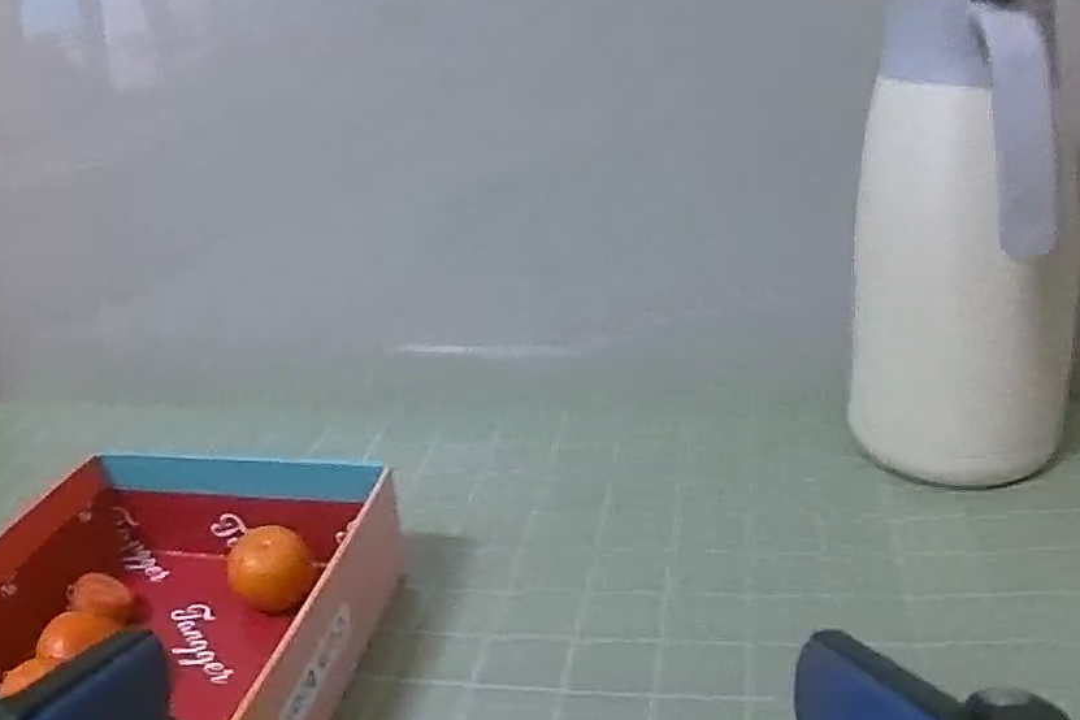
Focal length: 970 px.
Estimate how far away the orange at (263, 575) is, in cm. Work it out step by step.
Actual span ~ 4.2 cm
Edges: (242, 604), (296, 531)
Apparent span = sqrt((296 - 242)**2 + (604 - 531)**2) = 91 px
Depth = focal length * actual span / apparent span = 970 * 4.2 / 91 = 44.8 cm
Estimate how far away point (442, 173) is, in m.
0.603
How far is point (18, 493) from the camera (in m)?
0.564
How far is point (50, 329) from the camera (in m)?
0.736
